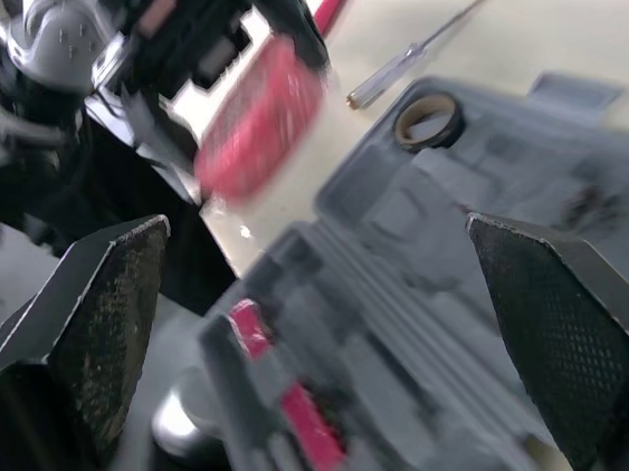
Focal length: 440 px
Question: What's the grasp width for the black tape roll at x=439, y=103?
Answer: approximately 4.2 centimeters

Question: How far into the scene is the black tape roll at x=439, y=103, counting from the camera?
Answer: approximately 26.2 centimeters

